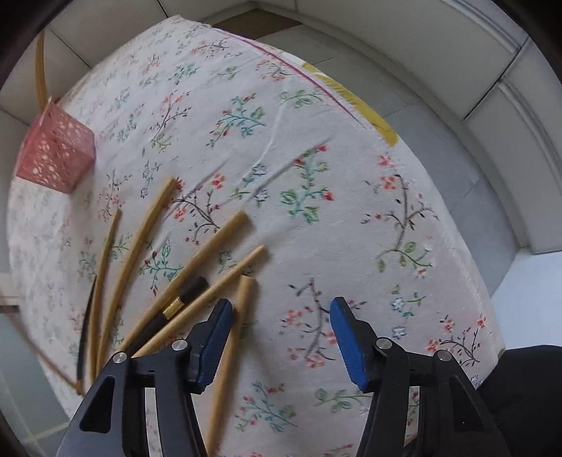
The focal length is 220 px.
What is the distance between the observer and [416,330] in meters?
0.112

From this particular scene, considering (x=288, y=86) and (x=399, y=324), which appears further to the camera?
(x=288, y=86)

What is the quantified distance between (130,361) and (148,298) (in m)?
0.087

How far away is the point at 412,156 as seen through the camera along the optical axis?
12.7 centimetres

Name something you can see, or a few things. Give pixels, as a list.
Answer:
- wooden chopstick (231, 337)

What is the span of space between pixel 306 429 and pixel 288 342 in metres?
0.072

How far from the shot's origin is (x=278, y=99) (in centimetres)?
14.1

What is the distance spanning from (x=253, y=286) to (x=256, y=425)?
107 millimetres

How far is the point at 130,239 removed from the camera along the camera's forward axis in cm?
14.5

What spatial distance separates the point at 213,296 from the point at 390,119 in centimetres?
60.0

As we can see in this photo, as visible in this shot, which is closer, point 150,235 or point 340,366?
point 340,366

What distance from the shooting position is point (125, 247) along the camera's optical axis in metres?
0.145

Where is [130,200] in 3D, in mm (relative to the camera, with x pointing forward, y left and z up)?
(150, 131, 40)

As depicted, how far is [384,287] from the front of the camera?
11.8cm

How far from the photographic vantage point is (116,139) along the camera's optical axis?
0.166 metres

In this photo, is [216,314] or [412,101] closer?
[216,314]

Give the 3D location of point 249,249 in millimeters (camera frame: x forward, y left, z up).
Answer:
(132, 21, -1)

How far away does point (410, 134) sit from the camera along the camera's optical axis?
17.58 inches
